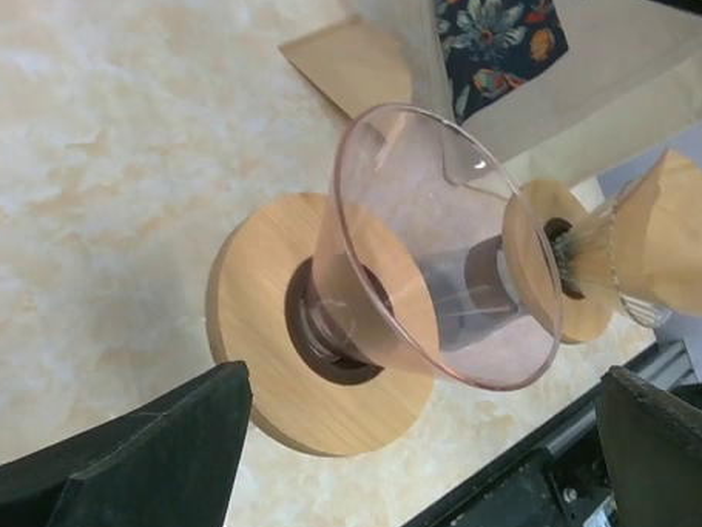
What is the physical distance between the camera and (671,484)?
0.315ft

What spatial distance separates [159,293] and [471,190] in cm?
20.7

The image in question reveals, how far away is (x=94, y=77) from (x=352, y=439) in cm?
28.7

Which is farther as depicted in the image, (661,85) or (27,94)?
(661,85)

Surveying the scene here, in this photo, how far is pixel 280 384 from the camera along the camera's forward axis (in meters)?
0.24

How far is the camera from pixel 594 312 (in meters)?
0.41

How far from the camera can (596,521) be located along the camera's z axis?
56.0 centimetres

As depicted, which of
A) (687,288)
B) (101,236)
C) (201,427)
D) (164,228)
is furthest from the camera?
(164,228)

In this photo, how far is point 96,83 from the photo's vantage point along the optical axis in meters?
0.40

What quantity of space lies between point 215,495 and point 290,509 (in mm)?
279

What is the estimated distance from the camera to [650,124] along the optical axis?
0.54 meters

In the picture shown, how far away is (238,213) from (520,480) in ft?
1.11

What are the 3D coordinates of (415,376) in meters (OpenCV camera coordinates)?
(0.031, 0.055, 0.286)

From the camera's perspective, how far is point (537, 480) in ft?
1.75

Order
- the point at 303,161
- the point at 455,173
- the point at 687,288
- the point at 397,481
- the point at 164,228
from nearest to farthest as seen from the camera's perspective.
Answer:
the point at 455,173 < the point at 687,288 < the point at 164,228 < the point at 397,481 < the point at 303,161

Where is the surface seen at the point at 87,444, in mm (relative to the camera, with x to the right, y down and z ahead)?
(-41, 28, 96)

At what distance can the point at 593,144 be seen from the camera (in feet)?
1.89

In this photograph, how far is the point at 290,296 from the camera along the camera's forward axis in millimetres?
258

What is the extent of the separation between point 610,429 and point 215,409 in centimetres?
8.8

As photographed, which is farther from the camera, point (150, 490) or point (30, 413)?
point (30, 413)

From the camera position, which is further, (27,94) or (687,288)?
(27,94)

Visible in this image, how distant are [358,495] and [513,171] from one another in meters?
0.39

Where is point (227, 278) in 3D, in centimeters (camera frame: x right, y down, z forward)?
(-4.8, 0.6, 24.2)
